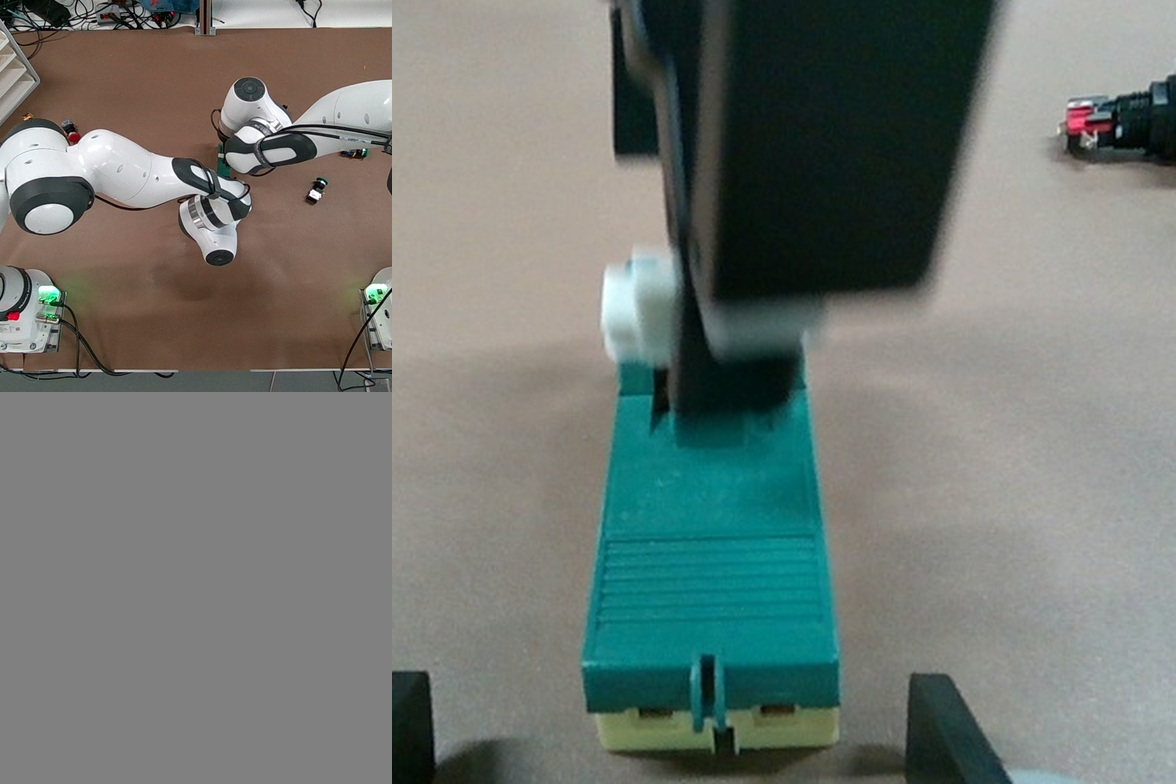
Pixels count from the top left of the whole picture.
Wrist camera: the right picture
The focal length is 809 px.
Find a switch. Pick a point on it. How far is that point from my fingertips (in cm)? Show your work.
Where the fingertips would meet: pixel (667, 720), depth ~ 16.4 cm
Switch: pixel (713, 585), depth ~ 14.2 cm
Ahead = object depth - fingertip depth = 14.2 - 16.4 = -2.2 cm
Right of the fingertips ~ 0.9 cm
Down from the fingertips ~ -3.2 cm
Total distance = sqrt(ahead**2 + right**2 + down**2) = sqrt((-2.2)**2 + 0.9**2 + (-3.2)**2) = 4.0 cm
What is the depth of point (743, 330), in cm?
11.9
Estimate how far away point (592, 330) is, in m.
0.255
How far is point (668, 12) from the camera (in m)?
0.116
